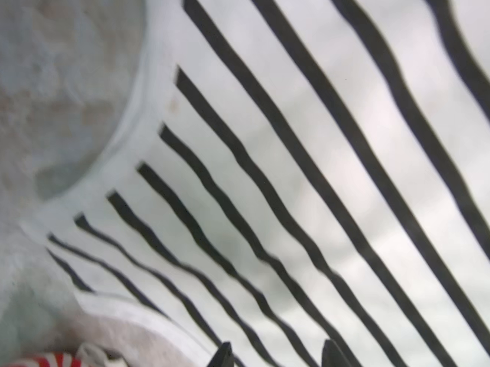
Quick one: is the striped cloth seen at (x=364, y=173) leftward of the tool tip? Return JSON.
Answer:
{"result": false}
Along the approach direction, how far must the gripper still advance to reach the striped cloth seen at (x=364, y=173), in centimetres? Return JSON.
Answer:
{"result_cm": 2.7}
